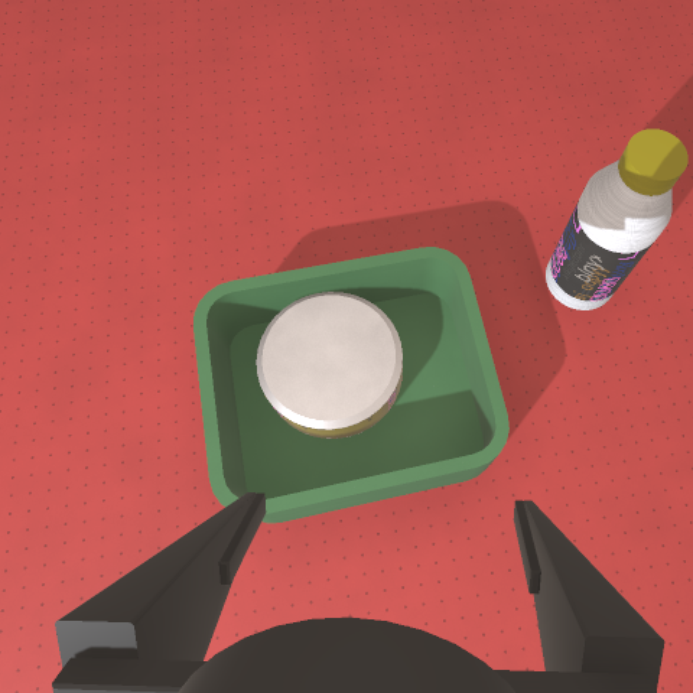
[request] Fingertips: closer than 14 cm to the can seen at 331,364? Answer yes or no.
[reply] no
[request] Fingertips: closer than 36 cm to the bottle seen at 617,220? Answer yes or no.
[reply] yes
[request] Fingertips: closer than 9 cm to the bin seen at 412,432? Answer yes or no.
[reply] no
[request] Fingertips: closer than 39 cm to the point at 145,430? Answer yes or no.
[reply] yes
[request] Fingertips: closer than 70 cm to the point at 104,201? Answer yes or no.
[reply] yes
